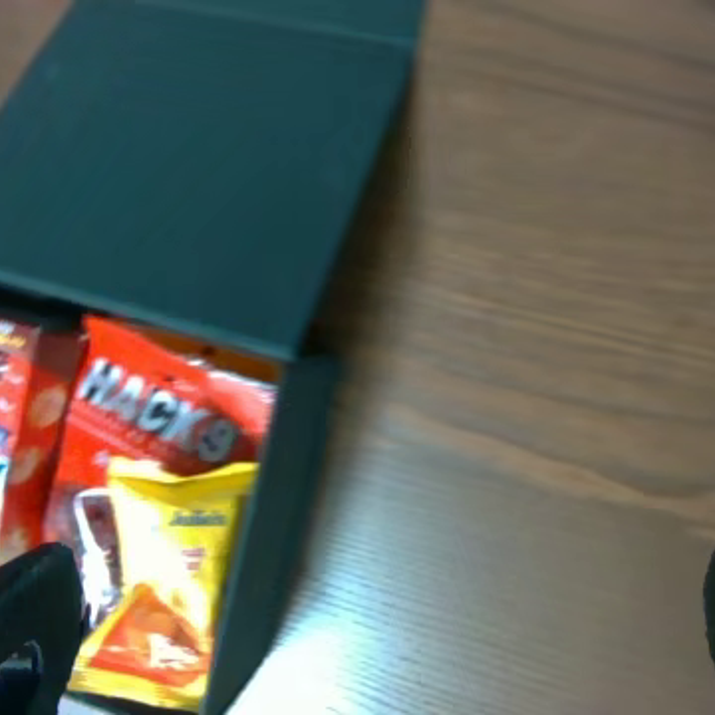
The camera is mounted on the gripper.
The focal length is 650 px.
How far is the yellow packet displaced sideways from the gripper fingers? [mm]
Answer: Left by 107 mm
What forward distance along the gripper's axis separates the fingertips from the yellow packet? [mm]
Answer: 130 mm
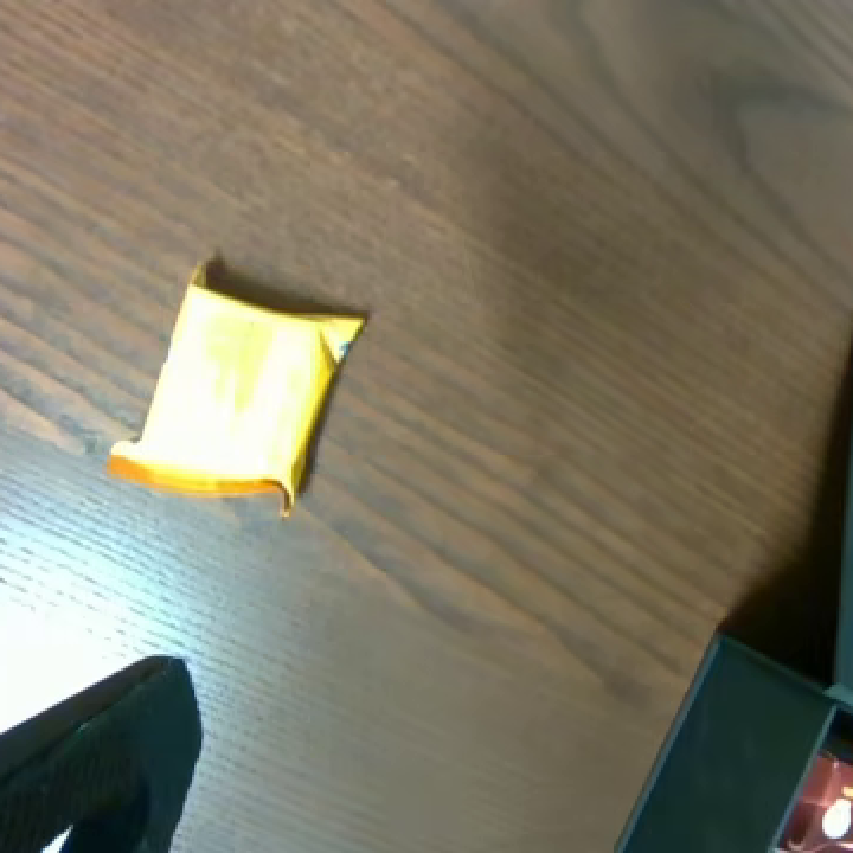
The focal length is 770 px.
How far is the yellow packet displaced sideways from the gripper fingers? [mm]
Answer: Left by 100 mm
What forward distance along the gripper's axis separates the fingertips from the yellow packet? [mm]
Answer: 175 mm
